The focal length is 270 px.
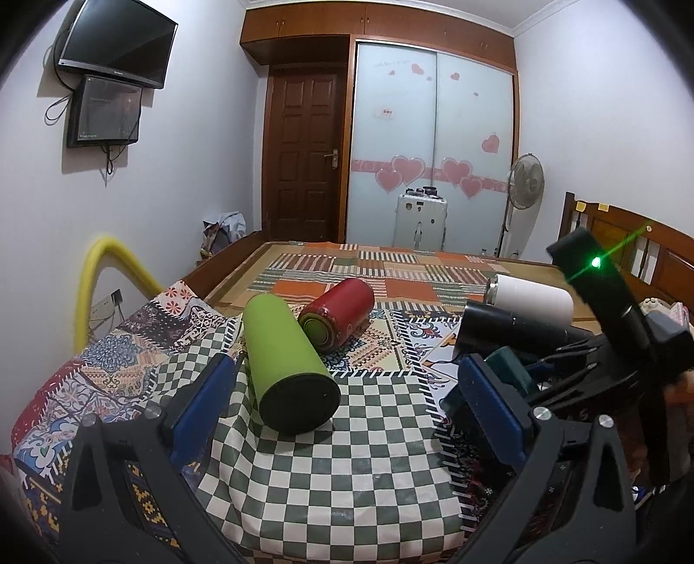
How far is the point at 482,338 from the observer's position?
26.9 cm

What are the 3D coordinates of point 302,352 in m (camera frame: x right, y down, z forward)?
(-0.036, 0.058, 0.204)

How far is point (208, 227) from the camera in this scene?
1.724 meters

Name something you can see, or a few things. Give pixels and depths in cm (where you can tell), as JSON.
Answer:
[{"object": "teal cup", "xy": [510, 369]}, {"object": "yellow tube", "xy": [85, 280]}, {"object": "checked cloth", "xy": [347, 456], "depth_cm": 17.1}]

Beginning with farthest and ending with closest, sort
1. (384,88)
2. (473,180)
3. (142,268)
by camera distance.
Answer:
(473,180) → (384,88) → (142,268)

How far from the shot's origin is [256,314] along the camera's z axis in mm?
264

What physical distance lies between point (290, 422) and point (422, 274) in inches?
38.37

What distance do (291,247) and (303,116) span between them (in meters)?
1.848

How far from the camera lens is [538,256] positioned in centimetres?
167.8

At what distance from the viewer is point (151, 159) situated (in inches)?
40.20

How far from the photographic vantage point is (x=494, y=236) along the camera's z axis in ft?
7.086

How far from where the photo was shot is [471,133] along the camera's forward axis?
1.846 meters

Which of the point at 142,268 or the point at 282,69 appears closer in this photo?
the point at 142,268

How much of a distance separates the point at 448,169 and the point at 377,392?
7.168ft

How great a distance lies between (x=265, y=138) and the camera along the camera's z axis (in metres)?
2.460

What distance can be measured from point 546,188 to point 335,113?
82.40 inches

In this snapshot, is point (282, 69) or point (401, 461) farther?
point (282, 69)

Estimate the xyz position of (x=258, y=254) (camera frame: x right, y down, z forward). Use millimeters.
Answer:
(-417, -116, 1201)
